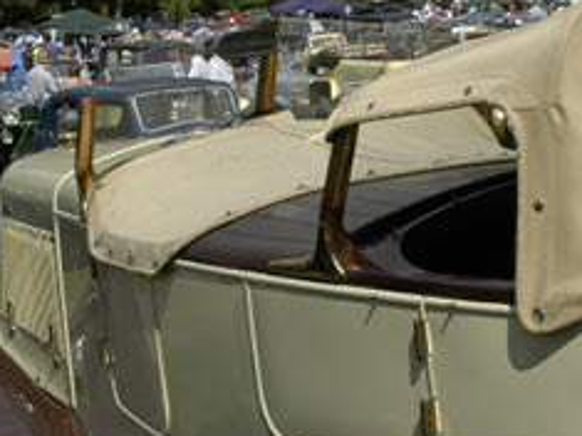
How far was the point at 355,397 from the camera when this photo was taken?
2958 millimetres

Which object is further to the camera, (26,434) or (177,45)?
(177,45)

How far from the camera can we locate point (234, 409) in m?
3.40

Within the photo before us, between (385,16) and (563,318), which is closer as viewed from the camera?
(563,318)

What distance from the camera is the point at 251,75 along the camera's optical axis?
2450 centimetres

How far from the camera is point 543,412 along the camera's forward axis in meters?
2.55

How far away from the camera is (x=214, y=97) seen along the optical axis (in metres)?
11.7

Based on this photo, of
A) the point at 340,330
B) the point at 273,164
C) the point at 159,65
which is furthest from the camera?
the point at 159,65

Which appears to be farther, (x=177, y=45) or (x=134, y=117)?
(x=177, y=45)

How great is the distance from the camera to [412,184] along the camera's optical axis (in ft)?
12.0

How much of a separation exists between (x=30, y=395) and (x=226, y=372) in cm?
151

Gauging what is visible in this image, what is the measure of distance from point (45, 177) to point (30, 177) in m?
0.18

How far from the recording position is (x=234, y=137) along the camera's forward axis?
179 inches

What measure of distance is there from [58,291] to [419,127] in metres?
1.50

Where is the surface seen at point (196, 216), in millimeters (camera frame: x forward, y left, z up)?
(3649, 253, 3)

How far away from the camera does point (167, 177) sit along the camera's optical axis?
13.6ft

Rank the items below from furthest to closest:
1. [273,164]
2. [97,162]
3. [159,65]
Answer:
[159,65], [97,162], [273,164]

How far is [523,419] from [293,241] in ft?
2.97

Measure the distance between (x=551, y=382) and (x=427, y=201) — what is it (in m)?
0.92

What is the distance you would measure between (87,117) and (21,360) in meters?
1.41

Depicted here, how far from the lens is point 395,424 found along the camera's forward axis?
2865mm

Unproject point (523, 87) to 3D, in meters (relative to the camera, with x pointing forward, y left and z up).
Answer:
(2.55, -0.44, 0.24)

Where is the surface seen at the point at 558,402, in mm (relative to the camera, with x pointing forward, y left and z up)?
(2519, -499, -344)
